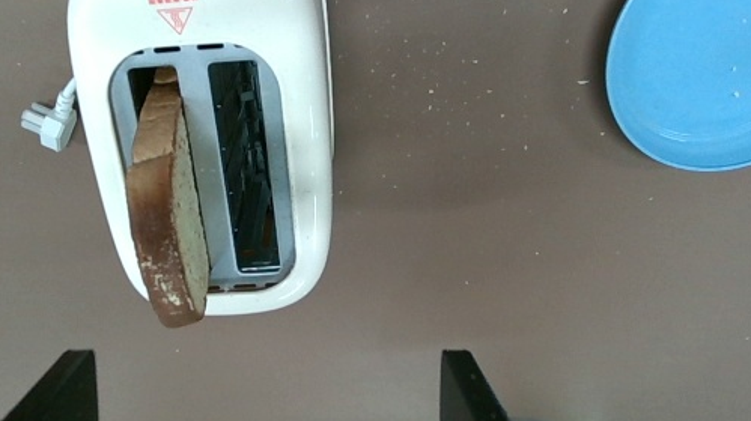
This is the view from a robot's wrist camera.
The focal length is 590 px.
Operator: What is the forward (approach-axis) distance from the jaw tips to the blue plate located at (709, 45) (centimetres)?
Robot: Around 28.9 cm
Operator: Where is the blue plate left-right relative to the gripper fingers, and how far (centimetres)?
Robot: Right 31.7 cm
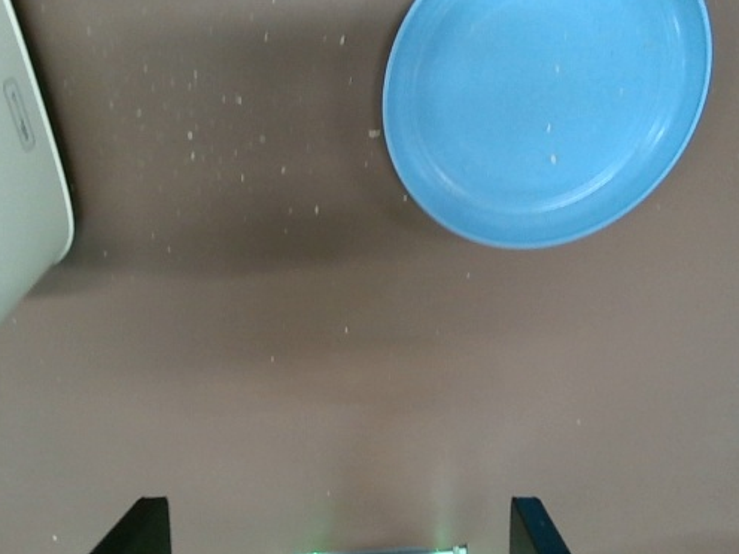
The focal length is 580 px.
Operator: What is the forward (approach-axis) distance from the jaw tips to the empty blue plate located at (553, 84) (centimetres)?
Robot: Around 21.5 cm
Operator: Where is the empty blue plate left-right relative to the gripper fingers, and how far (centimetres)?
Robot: Right 12.0 cm
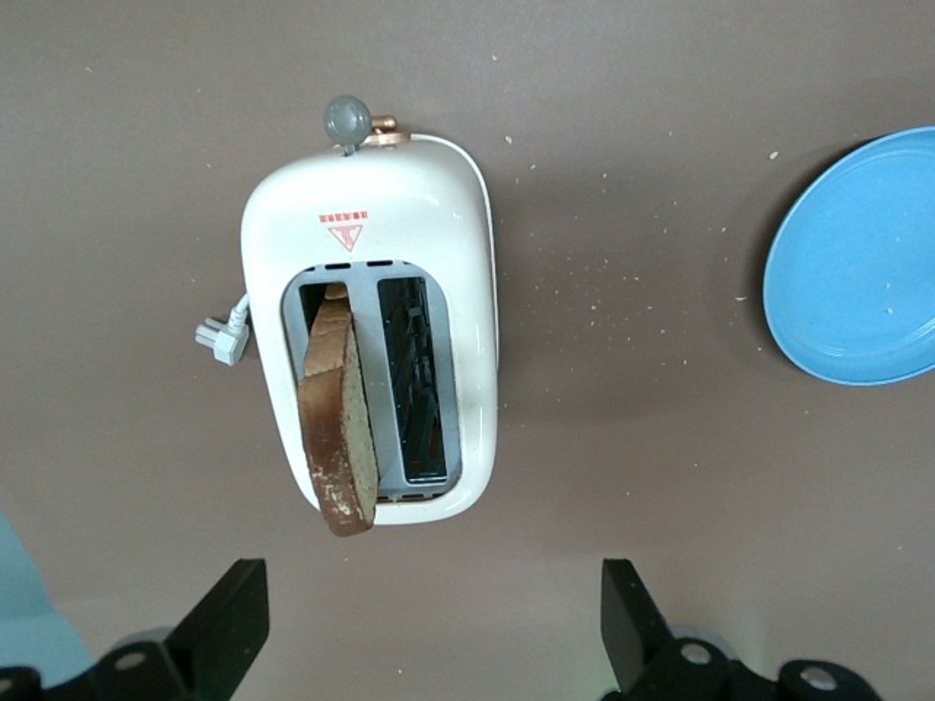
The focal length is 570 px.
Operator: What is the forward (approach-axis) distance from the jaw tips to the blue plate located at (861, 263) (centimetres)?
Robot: Around 28.9 cm
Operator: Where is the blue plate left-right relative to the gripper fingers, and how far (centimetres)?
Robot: Right 31.6 cm
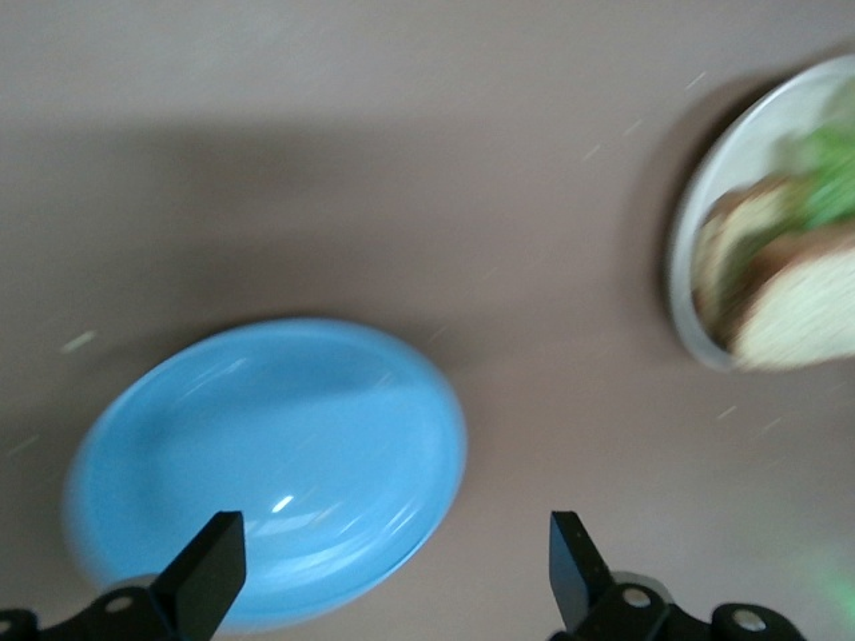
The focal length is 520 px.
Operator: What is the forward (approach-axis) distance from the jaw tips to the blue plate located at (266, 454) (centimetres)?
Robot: Around 12.9 cm
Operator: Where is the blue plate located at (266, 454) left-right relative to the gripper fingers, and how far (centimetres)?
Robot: Left 8.4 cm
